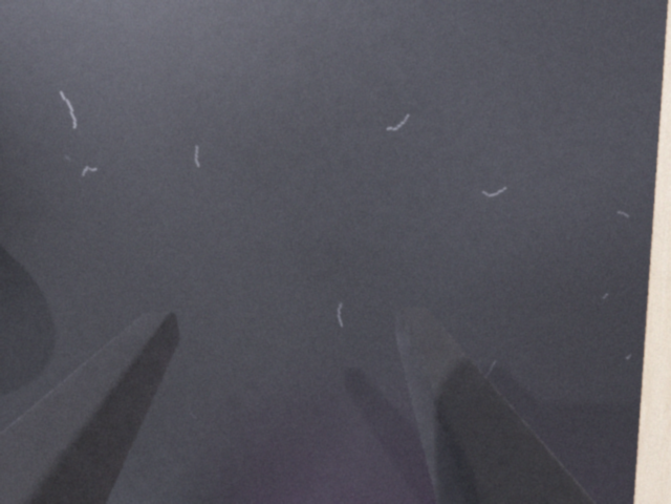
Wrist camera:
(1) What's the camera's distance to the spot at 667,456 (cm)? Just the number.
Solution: 114.6
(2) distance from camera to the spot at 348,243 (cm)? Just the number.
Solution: 17.9
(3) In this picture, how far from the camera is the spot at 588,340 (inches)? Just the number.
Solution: 8.1
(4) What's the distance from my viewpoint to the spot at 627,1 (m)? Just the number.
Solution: 0.146
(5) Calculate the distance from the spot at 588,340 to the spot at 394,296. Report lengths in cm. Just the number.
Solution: 10.8
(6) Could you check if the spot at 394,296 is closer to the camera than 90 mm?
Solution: no
